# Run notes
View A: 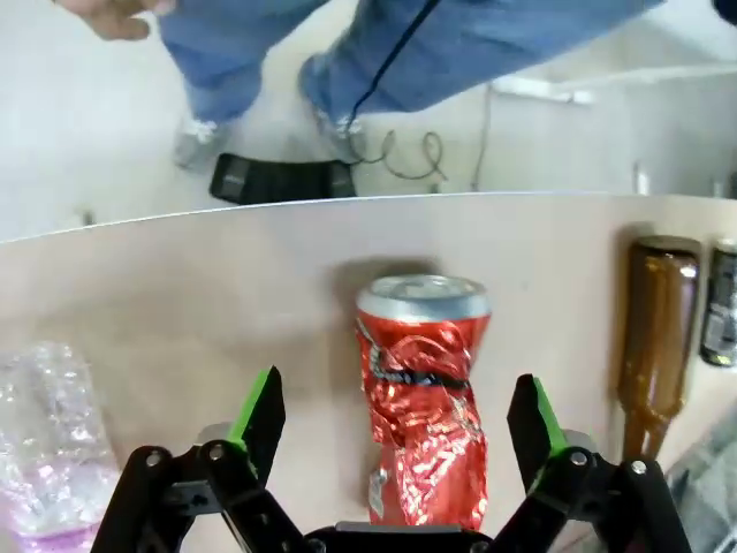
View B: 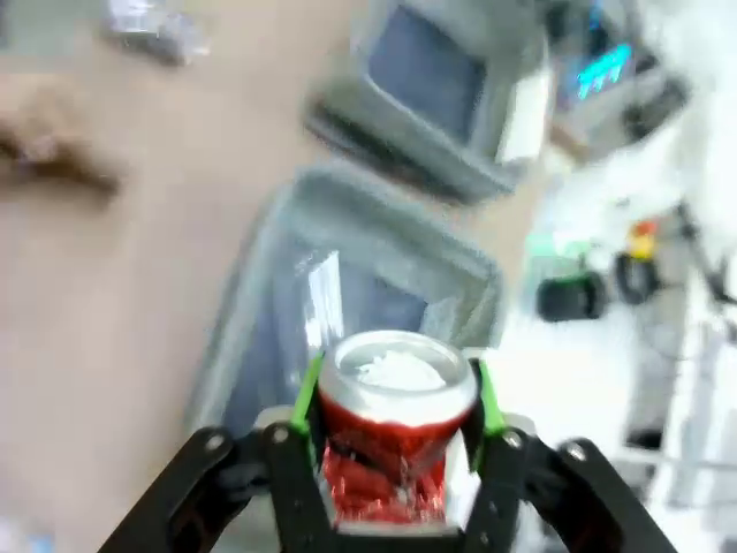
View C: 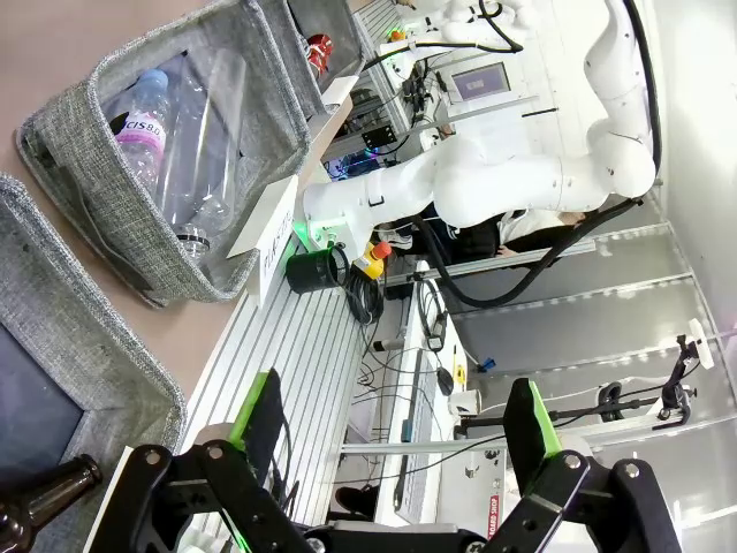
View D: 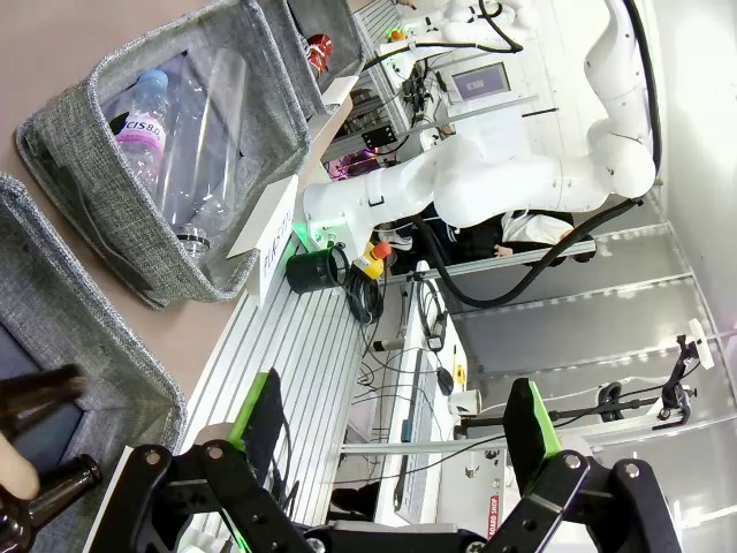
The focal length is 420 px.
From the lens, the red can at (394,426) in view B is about 10.7 cm away.
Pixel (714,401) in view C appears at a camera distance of 209.5 cm.
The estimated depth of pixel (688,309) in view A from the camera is 19.6 cm.
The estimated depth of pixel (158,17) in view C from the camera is 38.3 cm.
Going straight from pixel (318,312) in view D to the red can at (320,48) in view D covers 55.0 cm.
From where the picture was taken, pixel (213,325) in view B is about 35.4 cm away.
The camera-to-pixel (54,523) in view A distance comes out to 9.7 cm.
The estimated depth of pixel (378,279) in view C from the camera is 112.8 cm.
